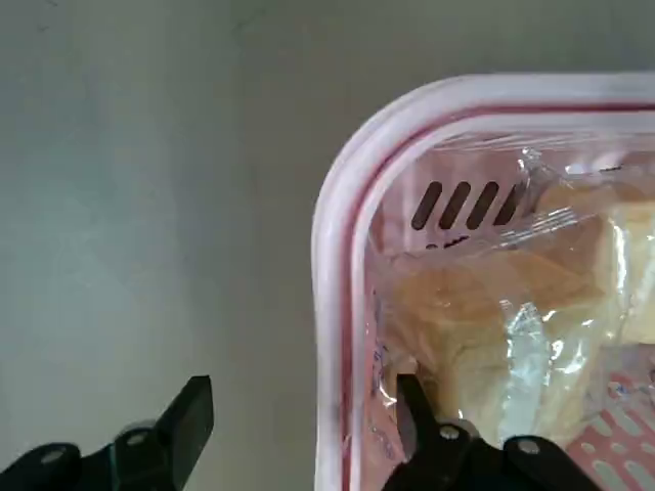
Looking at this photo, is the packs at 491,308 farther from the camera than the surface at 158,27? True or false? False
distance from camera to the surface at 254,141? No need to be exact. 245 mm
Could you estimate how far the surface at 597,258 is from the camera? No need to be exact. 160 mm
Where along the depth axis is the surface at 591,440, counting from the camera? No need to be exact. 214 mm
